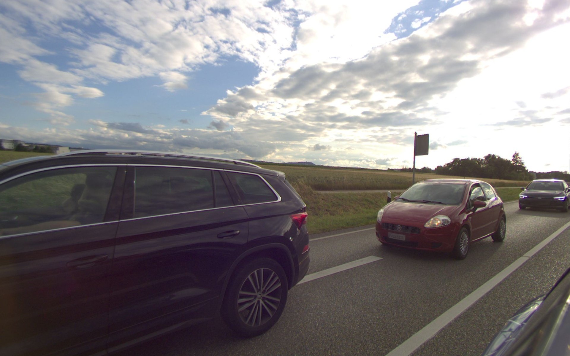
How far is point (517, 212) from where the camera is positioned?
1263cm

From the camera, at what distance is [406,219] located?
5509 millimetres

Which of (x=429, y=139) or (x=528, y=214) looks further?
(x=429, y=139)

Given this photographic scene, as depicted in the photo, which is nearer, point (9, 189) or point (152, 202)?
point (9, 189)

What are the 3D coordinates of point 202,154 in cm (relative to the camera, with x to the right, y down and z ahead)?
(-75, -18, 279)

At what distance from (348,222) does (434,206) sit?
3.85m

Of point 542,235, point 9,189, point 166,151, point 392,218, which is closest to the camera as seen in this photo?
point 9,189

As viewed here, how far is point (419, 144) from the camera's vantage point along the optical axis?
14991mm

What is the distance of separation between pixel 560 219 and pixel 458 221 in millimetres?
8890

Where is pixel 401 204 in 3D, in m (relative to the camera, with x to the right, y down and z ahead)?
(2.50, 0.60, 6.14)

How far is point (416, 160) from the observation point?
14884mm

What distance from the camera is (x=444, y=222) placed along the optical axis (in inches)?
209

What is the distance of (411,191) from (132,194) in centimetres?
636

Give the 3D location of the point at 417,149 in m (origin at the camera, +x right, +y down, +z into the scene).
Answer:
(6.97, -1.25, 15.05)

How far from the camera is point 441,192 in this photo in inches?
303

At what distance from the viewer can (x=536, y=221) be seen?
10.1m

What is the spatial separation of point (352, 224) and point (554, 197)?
10.9m

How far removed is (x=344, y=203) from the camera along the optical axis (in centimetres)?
1452

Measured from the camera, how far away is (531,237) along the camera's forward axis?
7.36 m

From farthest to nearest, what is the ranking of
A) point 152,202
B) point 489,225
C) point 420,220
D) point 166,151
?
point 489,225, point 420,220, point 166,151, point 152,202

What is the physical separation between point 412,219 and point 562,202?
42.4 feet

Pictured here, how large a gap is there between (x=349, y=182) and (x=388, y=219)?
16.9 metres

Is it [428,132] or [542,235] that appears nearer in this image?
[542,235]
